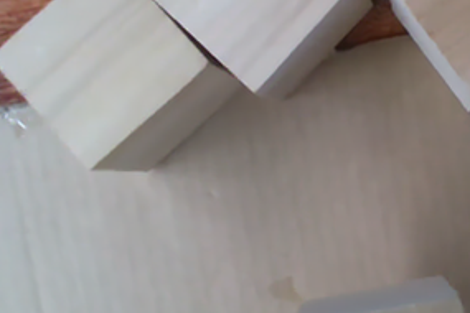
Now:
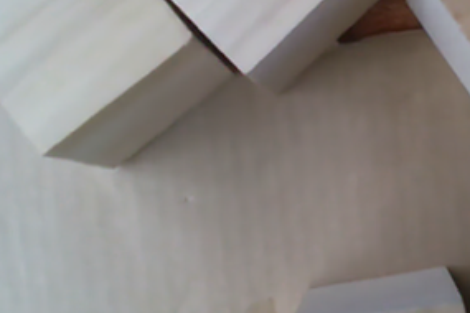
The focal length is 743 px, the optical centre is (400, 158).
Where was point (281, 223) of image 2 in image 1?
[294, 211]
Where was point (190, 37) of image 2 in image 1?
[206, 62]
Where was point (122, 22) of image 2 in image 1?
[149, 53]
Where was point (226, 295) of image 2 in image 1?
[251, 275]
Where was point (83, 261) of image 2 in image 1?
[127, 251]
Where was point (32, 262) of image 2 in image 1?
[83, 254]
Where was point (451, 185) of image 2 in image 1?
[440, 171]
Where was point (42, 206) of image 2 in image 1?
[88, 206]
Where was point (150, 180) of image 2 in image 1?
[180, 179]
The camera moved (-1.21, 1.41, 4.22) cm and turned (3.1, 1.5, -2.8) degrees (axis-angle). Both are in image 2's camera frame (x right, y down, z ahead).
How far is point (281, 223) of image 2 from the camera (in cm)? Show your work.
Same point in image 1: (294, 211)
Lens distortion: small
Without the rotation = (294, 211) rotated by (-3.1, -1.5, 2.8) degrees = (270, 246)
Parallax in y = 246 - 223 = 23 px
Pixels from centre = 246 - 158 = 88 px
Depth = (focal length * move down - pixels from centre * move ahead) / parallax = (743 * 1.41 - 88 * 4.22) / 23 = (1047.63 - 371.36) / 23 = 676.27 / 23 = 29.4 cm
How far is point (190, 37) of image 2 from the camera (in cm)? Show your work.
Same point in image 1: (206, 62)
Lens distortion: small
Without the rotation = (206, 62) rotated by (-3.1, -1.5, 2.8) degrees = (190, 92)
Parallax in y = 92 - 37 = 55 px
Pixels from centre = 92 - 158 = -66 px
Depth = (focal length * move down - pixels from centre * move ahead) / parallax = (743 * 1.41 - (-66) * 4.22) / 55 = (1047.63 - (-278.52)) / 55 = 1326.15 / 55 = 24.1 cm
